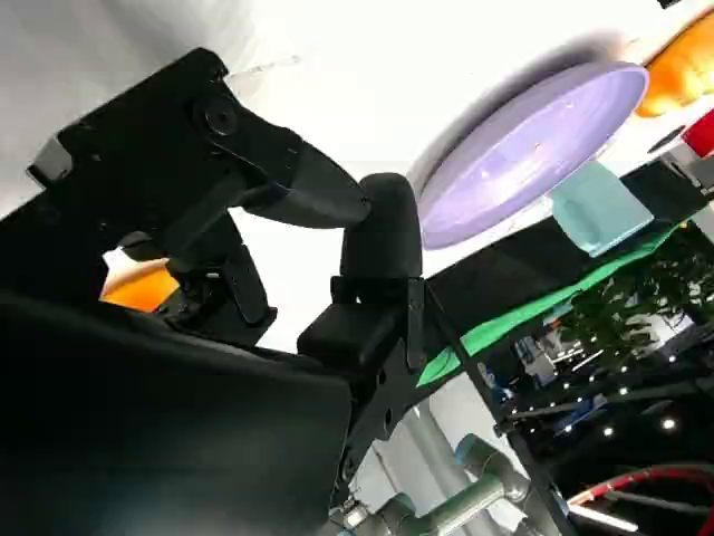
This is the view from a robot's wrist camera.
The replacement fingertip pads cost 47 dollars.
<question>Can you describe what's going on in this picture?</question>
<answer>A black robot gripper reaches over a white table, with its fingertips near the edge of a light purple dish. Orange objects, a pale blue-green item and something red are also around the table. Behind it are a strip of green fabric, some foliage, a robot arm and bright lights in a dark area.</answer>
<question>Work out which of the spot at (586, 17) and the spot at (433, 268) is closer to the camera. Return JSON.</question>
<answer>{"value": "spot at (586, 17)"}</answer>
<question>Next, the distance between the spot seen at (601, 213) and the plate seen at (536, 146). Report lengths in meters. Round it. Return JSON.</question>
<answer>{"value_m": 0.17}</answer>
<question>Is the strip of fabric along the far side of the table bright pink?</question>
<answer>No, the strip of fabric is green.</answer>
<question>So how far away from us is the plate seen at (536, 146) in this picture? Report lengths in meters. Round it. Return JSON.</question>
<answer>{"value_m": 0.36}</answer>
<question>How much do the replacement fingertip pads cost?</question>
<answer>The replacement fingertip pads cost 47 dollars.</answer>
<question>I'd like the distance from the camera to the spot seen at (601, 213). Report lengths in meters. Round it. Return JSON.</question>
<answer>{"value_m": 0.47}</answer>
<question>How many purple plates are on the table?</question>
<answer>One</answer>
